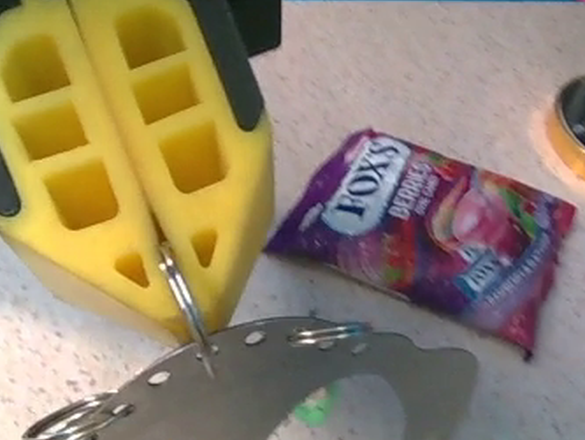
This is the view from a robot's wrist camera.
Q1. A vertical line starts at the photo's centre and slides sideways. To reach a side edge without ever crossing the purple snack packet at <447, 234>, which way should it slide, right or left?
A1. left

Q2. Of two statements, 'the purple snack packet at <447, 234> is left of the centre' and 'the purple snack packet at <447, 234> is right of the centre', which is true, the second or the first?
A2. the second

